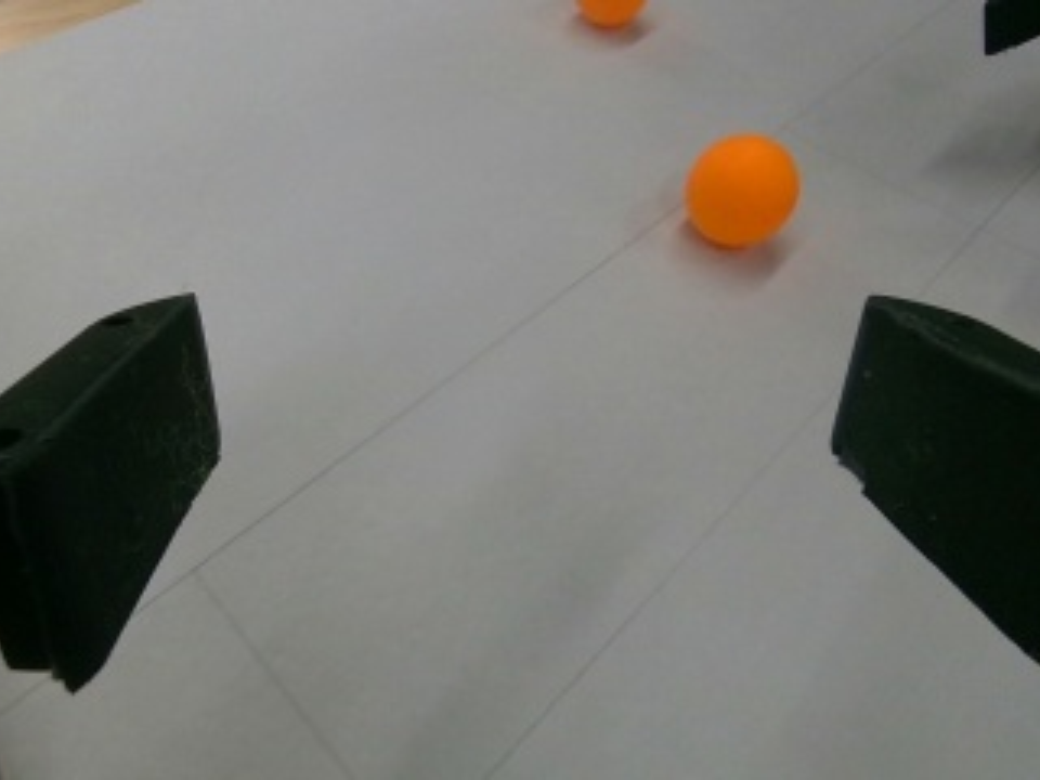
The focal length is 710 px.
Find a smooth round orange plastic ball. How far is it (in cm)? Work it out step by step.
Position in the image: (742, 180)
Edges: (704, 153), (777, 227)
Apparent span = sqrt((777 - 704)^2 + (227 - 153)^2) = 104 px
Real span ≈ 3.7 cm
Depth = focal length * real span / apparent span = 710 * 3.7 / 104 = 25.3 cm
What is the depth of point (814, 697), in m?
0.178
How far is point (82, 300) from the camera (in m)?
0.251
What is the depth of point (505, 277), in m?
0.263
